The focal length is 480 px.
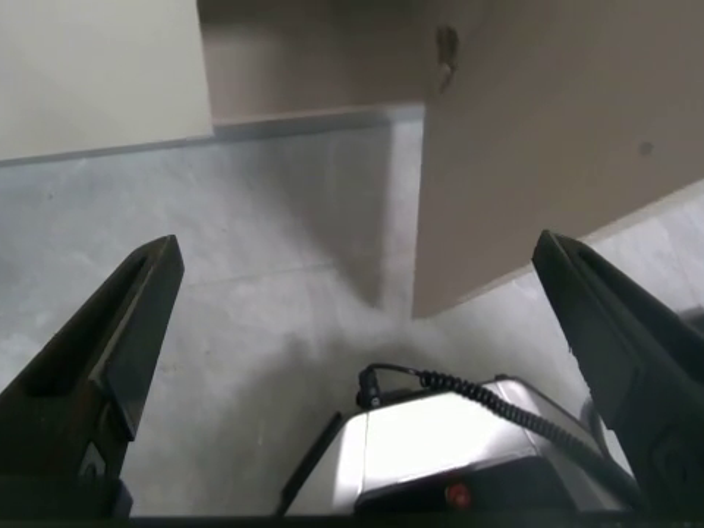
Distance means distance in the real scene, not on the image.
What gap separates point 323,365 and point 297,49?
55.5 cm

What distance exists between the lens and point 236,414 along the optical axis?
2.549 feet

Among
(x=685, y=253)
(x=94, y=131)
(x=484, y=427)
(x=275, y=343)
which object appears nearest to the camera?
(x=484, y=427)

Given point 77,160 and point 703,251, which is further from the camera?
point 703,251

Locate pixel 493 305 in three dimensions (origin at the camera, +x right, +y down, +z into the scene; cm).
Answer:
(26.6, 8.0, 92.5)

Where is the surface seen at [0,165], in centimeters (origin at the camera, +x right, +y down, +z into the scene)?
(-60.6, -17.1, 78.7)

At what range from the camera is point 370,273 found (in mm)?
894

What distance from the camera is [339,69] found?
2.782ft

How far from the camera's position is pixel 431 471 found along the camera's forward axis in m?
0.571

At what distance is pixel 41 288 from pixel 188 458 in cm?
37.0

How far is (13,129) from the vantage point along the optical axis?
0.643m

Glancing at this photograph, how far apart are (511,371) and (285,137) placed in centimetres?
61.5

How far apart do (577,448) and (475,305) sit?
0.334 metres

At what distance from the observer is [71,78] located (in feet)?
1.905

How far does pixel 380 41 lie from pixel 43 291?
2.393ft

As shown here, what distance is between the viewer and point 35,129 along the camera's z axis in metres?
0.655

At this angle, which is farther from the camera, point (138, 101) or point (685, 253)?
point (685, 253)

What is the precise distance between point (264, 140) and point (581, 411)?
31.10 inches

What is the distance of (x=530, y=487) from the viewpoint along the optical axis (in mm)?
587

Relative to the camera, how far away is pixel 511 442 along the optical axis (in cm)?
60.2

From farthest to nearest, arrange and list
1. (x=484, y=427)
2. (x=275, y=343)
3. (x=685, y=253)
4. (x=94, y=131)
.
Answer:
(x=685, y=253), (x=275, y=343), (x=94, y=131), (x=484, y=427)

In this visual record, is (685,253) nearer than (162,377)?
No

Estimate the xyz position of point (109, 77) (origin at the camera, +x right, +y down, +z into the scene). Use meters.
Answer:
(-0.311, -0.240, 0.596)
